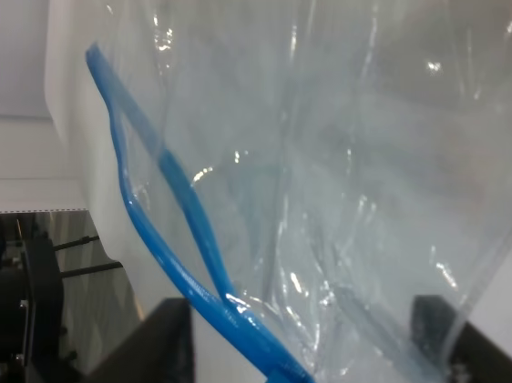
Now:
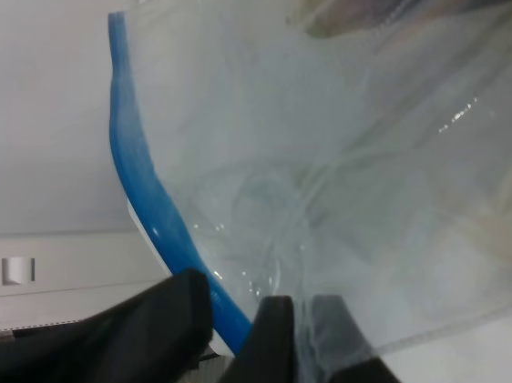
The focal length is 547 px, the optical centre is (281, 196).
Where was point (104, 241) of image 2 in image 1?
[17, 131]
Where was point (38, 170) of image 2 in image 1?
out of view
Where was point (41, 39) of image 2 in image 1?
out of view
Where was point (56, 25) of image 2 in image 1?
out of view
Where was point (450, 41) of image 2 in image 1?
out of view
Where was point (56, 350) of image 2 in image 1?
on the gripper
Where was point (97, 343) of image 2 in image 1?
on the gripper
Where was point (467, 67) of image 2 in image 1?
out of view
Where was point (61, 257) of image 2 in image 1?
out of view
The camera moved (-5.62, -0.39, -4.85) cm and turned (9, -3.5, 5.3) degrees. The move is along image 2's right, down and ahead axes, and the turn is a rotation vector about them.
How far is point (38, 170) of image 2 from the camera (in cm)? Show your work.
Same point in image 1: out of view, so can't triangulate
Depth ≈ 79.3 cm
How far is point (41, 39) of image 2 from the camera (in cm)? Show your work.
Same point in image 1: out of view, so can't triangulate
Depth ≈ 66.4 cm
